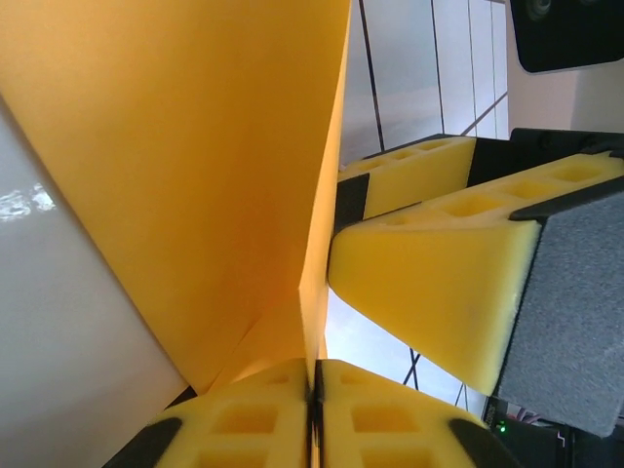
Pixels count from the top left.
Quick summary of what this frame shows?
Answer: A wrist-camera view of a folded orange-yellow sheet by the gripper's yellow fingers, with another yellow and black gripper at right and a white tiled surface behind.
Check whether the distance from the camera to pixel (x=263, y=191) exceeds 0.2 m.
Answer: No.
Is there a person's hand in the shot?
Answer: No, no hand visible.
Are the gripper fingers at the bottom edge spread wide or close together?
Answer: They're close together, with only a thin gap between them.
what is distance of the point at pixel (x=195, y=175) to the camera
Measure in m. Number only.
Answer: 0.088
